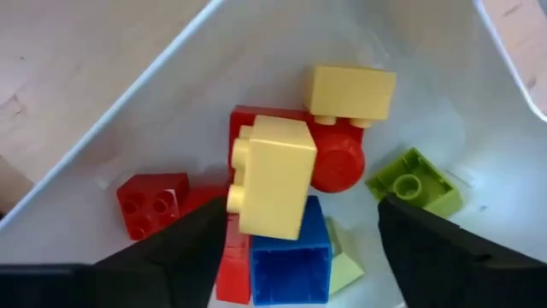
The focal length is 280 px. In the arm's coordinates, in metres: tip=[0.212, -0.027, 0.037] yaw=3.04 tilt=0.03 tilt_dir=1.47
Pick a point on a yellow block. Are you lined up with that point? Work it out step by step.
Yellow block: at (272, 178)
Where the gripper would land: (301, 204)
Offset right in the picture: about -0.012 m
Offset up in the picture: about 0.019 m
Picture right, in the arm's axes = (cos(yaw), sin(yaw)) = (cos(3.04), sin(3.04)) = (-0.995, 0.101)
Picture up, in the arm's axes = (-sin(yaw), cos(yaw)) = (-0.101, -0.995)
Move = offset right * picture right + offset up * picture up = -0.012 * (-0.995, 0.101) + 0.019 * (-0.101, -0.995) = (0.010, -0.020) m
Goal = tip + move = (0.212, -0.027) + (0.010, -0.020) = (0.222, -0.047) m
Distance to move = sqrt(0.010^2 + (-0.020)^2) = 0.022 m
Lined up (within 0.02 m)? 0.022 >= 0.02, so no
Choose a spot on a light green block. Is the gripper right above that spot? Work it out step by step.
Light green block: at (416, 181)
Where the gripper would land: (301, 204)
Offset right in the picture: about 0.058 m
Offset up in the picture: about -0.002 m
Picture right, in the arm's axes = (cos(yaw), sin(yaw)) = (cos(3.04), sin(3.04)) = (-0.995, 0.101)
Picture up, in the arm's axes = (-sin(yaw), cos(yaw)) = (-0.101, -0.995)
Move = offset right * picture right + offset up * picture up = 0.058 * (-0.995, 0.101) + (-0.002) * (-0.101, -0.995) = (-0.058, 0.008) m
Goal = tip + move = (0.212, -0.027) + (-0.058, 0.008) = (0.154, -0.019) m
Distance to move = sqrt((-0.058)^2 + 0.008^2) = 0.059 m
Lined up (within 0.02 m)? 0.059 >= 0.02, so no
